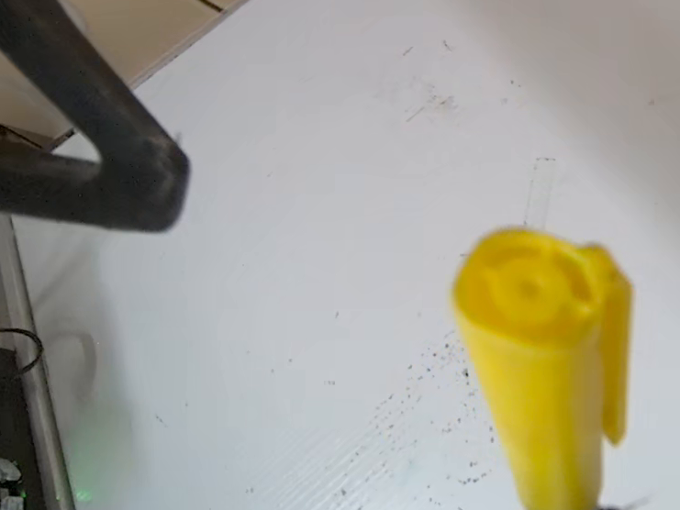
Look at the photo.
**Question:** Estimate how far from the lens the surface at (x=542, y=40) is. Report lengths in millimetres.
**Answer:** 373 mm

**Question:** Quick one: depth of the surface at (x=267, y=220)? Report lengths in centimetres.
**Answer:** 43.7 cm

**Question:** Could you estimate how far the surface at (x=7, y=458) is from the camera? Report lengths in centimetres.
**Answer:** 45.5 cm

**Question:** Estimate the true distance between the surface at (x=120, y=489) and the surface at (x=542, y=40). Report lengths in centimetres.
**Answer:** 34.7 cm

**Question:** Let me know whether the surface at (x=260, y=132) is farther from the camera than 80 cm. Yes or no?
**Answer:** no

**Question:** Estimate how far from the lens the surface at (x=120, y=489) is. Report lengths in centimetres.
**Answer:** 41.9 cm

